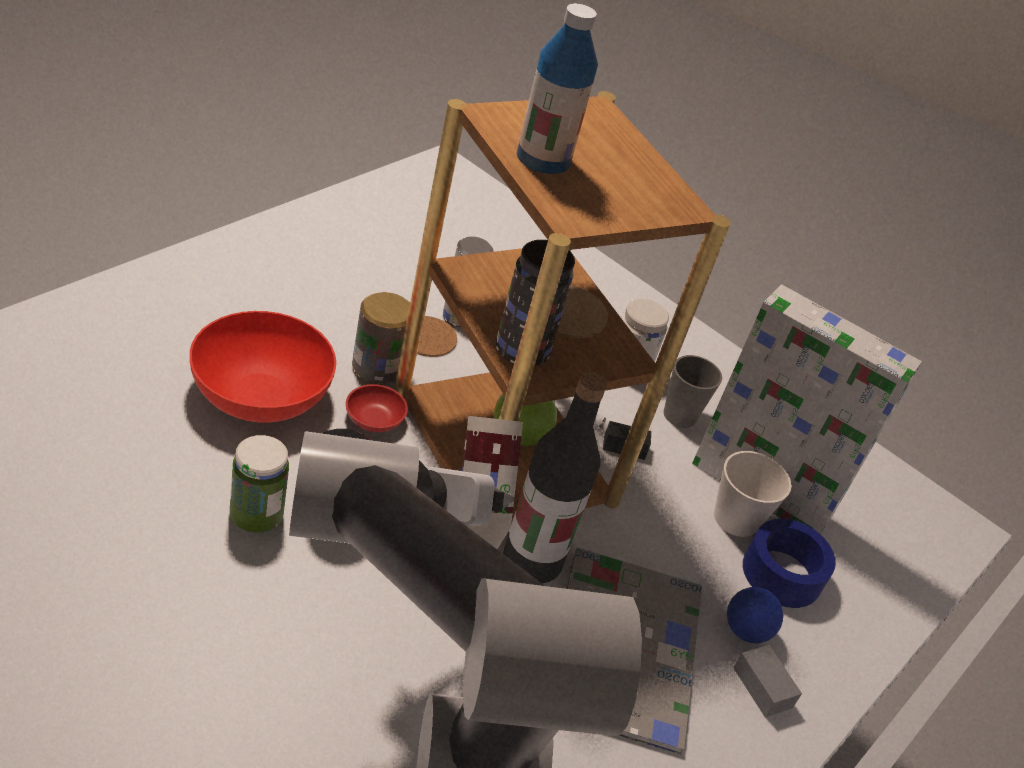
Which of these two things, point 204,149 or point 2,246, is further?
point 204,149

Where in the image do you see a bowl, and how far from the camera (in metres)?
[376,407], 1.589 metres

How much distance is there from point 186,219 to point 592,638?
2389 millimetres

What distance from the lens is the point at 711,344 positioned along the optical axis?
6.075ft

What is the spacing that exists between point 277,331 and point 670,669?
687 mm

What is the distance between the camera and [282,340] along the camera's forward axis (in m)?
1.605

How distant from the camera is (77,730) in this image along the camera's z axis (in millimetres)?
1172

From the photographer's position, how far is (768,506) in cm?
150.0

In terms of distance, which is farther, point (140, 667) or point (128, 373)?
point (128, 373)

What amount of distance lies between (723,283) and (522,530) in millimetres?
1955

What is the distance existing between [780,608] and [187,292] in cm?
92.5

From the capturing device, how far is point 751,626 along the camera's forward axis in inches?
54.60

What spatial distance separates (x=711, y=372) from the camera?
1677mm

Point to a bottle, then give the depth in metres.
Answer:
(560, 94), 1.193 metres

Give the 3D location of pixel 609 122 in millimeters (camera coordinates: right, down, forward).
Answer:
(113, -303, 1366)

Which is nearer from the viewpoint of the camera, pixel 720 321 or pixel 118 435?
pixel 118 435

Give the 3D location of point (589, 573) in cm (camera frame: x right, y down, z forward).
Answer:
(9.5, 23.2, 144.1)

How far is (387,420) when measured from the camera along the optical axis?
157.5cm

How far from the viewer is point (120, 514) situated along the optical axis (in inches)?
54.19
